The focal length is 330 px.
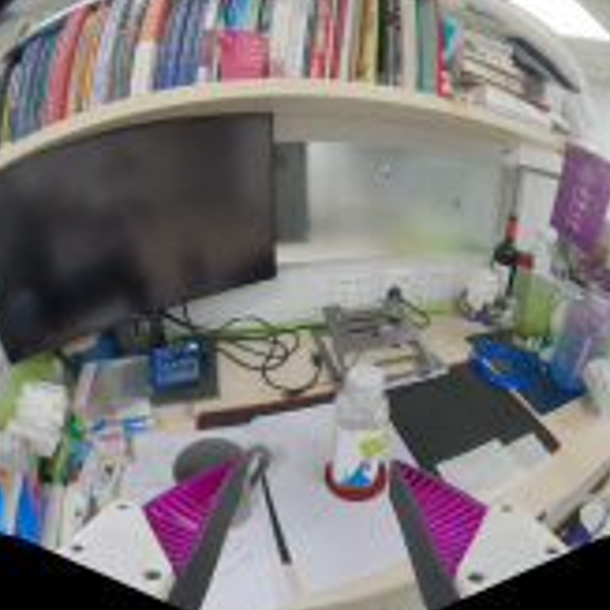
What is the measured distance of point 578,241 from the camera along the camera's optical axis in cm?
45.7

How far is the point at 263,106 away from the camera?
0.431 metres

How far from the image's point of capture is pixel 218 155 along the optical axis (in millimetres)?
485

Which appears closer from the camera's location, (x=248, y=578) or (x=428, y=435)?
(x=248, y=578)

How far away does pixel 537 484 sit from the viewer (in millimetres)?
337

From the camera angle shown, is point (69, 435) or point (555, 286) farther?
point (555, 286)

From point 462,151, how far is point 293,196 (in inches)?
16.62

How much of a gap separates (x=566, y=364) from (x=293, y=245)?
2.107 feet

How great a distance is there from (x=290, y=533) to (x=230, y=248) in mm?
462

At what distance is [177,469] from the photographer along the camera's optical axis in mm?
307

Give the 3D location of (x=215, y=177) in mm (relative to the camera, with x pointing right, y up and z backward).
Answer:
(-148, 213, -499)

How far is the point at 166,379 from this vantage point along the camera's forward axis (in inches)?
22.06

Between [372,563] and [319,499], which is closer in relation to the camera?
[372,563]

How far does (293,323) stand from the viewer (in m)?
0.752

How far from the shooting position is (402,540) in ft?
0.996

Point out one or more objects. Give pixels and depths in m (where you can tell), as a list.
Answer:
- large dark monitor [125,233]: 0.457 m
- shelf [248,106]: 0.418 m
- black notebook-like slab [465,413]: 0.493 m
- purple poster [585,196]
- small clear bottle [357,447]
- dark bottle [510,263]: 0.727 m

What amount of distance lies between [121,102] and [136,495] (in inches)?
20.68

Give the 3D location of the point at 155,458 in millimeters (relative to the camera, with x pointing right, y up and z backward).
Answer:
(-233, -230, -424)
